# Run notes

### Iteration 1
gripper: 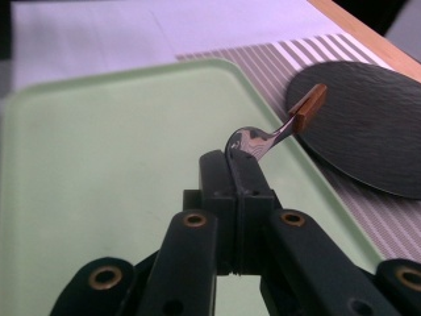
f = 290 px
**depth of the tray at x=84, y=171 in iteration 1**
25.4 centimeters.


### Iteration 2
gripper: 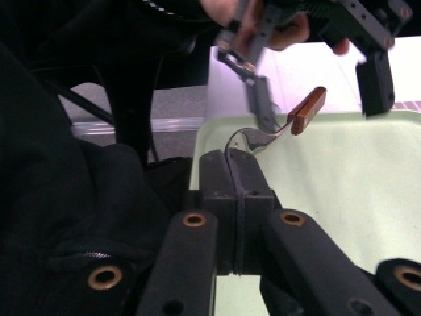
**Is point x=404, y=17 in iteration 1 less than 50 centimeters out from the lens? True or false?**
False.

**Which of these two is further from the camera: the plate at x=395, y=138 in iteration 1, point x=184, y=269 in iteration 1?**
The plate at x=395, y=138 in iteration 1.

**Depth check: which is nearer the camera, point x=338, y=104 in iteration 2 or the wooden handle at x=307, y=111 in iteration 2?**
The wooden handle at x=307, y=111 in iteration 2.

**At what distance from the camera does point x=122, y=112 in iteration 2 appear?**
48.1 centimeters.

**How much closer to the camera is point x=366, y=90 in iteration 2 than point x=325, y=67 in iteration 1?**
17.2 centimeters.

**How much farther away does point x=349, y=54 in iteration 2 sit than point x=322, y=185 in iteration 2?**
17.5 centimeters.

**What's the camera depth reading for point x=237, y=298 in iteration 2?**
21.4 centimeters.

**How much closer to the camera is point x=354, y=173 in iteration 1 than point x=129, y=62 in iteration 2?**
13.4 centimeters.

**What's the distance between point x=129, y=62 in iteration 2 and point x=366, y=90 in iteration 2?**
31.2 centimeters.

